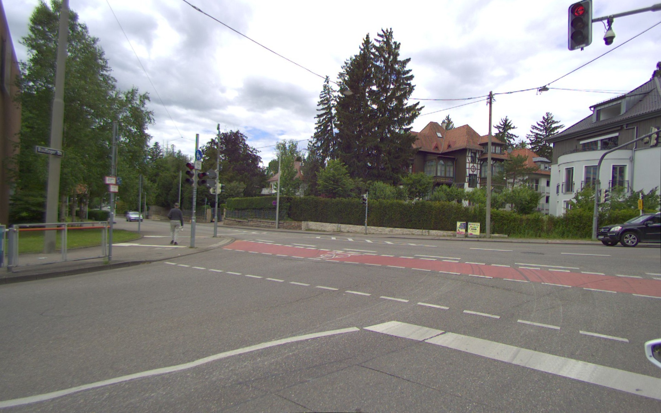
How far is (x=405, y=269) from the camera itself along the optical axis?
8317 mm

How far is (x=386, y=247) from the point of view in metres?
13.2

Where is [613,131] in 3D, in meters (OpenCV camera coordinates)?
(26.15, -6.97, 31.57)

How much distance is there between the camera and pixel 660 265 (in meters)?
9.44

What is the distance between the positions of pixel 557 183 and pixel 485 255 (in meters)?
29.5

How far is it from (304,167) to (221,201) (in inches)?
782

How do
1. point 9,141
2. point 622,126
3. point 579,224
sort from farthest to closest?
point 622,126, point 579,224, point 9,141

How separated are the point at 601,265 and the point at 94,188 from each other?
24361 mm

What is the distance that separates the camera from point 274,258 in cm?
1027

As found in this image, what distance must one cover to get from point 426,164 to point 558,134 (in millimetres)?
19384

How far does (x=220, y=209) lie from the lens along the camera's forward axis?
50.6 metres

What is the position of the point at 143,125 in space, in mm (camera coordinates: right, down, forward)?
(-11820, -5031, 21158)

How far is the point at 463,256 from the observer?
35.5 feet

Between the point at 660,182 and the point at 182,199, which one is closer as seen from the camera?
the point at 660,182

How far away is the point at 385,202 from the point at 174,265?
21961 mm

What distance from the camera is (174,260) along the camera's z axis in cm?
987

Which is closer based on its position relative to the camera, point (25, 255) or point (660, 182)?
point (25, 255)

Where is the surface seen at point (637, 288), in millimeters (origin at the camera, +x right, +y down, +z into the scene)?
(5969, 1498, 6647)

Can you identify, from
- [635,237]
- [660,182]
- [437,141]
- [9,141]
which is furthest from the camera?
[437,141]

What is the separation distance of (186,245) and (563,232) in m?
24.2

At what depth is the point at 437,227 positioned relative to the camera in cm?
2671

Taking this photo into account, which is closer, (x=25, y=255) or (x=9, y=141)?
(x=25, y=255)

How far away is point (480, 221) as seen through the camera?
25592 millimetres
